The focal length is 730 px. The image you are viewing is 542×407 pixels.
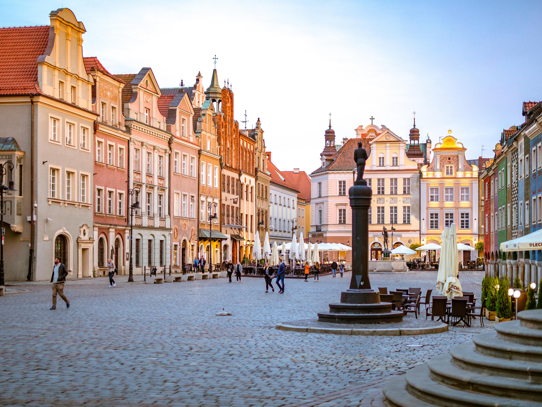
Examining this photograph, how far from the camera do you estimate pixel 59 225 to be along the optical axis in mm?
44319

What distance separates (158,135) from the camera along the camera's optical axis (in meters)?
60.1

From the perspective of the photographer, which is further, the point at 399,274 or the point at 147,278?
the point at 399,274

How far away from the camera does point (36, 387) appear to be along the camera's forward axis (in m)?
9.95

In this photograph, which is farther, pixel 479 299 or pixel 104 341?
pixel 479 299

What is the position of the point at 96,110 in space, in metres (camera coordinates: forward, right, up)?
(49.95, -11.97, 6.38)

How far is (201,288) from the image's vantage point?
37.8 metres

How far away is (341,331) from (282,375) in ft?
18.7

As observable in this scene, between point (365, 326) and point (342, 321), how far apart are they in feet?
2.55

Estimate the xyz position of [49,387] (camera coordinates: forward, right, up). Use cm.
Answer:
(997, -304, -253)

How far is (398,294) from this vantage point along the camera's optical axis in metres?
21.1

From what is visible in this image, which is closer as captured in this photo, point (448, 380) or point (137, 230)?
point (448, 380)

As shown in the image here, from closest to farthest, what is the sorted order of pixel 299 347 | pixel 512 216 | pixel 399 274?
pixel 299 347, pixel 512 216, pixel 399 274

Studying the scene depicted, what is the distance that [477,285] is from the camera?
140ft

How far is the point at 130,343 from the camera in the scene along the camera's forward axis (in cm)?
1462

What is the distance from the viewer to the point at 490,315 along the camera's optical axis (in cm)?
2067

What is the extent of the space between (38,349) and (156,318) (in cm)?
654

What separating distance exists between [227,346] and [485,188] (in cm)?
5970

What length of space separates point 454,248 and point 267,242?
3739 cm

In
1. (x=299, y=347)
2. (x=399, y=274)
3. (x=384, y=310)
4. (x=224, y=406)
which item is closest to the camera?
(x=224, y=406)

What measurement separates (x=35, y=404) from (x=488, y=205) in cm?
6270

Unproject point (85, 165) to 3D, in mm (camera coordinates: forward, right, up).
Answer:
(47917, -12259, 2531)

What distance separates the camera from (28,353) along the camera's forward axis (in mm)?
13025
